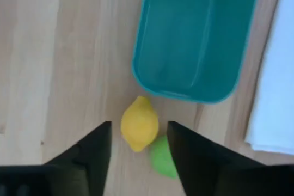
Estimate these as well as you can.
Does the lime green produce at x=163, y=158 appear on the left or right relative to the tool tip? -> right
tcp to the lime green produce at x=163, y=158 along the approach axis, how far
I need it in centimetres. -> 6.8
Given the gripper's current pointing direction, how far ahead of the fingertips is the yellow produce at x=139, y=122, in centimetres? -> 7.3
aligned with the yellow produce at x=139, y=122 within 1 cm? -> No
